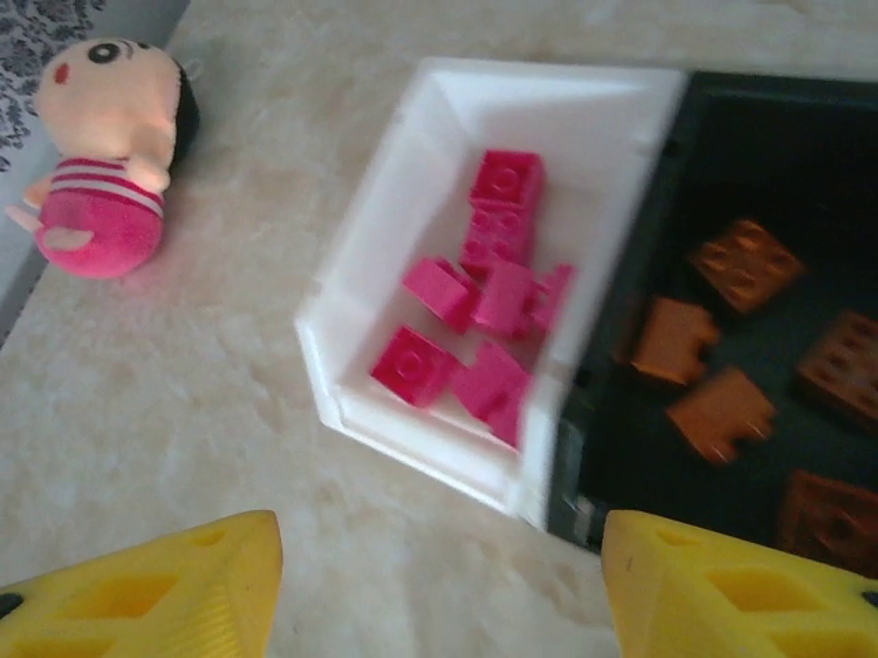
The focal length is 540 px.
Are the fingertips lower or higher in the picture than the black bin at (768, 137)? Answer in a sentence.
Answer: The fingertips are lower in the picture.
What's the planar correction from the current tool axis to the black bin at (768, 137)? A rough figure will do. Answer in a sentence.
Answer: Shift it 0.12 m right and 0.05 m up.
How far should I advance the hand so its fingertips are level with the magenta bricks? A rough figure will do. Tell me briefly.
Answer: Close to 0.17 m.
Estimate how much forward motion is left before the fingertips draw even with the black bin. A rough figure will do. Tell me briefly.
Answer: 0.14 m or so.
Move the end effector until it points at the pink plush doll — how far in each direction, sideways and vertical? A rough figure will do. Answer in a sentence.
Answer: That's 0.23 m left and 0.03 m up.
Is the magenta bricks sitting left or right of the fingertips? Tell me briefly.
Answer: Right, no doubt.
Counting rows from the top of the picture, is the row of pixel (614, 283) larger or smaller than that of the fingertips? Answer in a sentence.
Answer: The row number is smaller for pixel (614, 283).
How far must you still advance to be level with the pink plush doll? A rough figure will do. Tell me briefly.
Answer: 0.33 m in the pointing direction.
